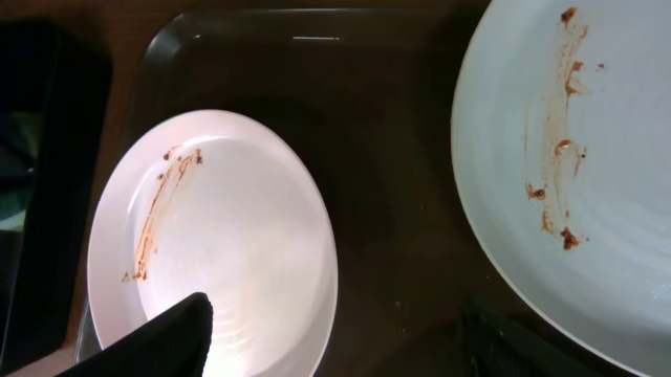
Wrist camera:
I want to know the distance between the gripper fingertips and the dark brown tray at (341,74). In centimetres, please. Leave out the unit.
14.2

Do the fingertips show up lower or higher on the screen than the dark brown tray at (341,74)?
lower

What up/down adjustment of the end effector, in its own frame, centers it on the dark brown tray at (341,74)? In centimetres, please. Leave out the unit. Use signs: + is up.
4.9

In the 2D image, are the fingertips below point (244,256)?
yes

